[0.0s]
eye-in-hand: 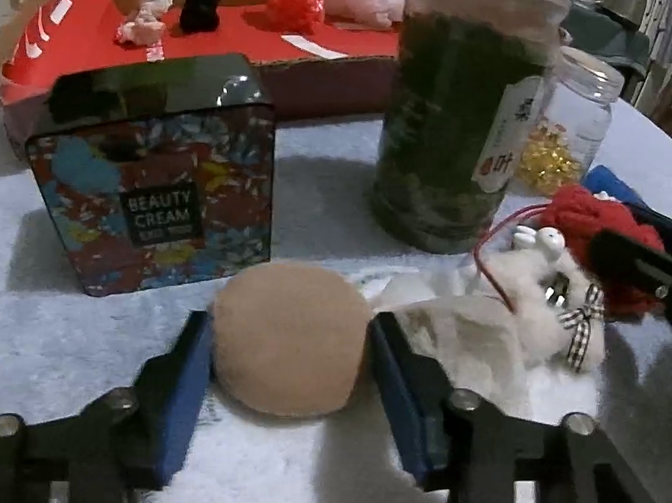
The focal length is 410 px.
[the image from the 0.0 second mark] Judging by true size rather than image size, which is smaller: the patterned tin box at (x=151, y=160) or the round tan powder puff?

the round tan powder puff

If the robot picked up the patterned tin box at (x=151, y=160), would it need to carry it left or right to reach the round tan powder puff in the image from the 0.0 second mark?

right

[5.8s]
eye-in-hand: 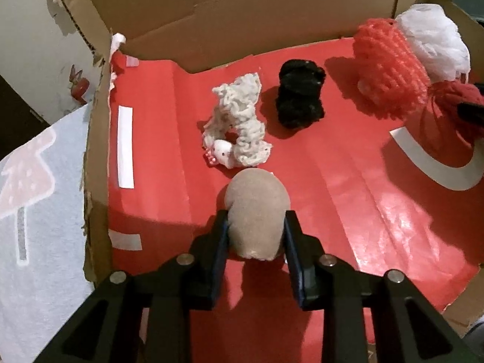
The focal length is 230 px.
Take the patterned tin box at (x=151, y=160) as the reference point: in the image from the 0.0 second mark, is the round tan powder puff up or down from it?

down

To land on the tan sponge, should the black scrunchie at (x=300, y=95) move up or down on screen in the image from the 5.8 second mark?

down

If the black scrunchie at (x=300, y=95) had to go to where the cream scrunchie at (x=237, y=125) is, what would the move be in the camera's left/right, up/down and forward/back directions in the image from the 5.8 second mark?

left 3.9 centimetres, then down 2.1 centimetres, then back 1.2 centimetres

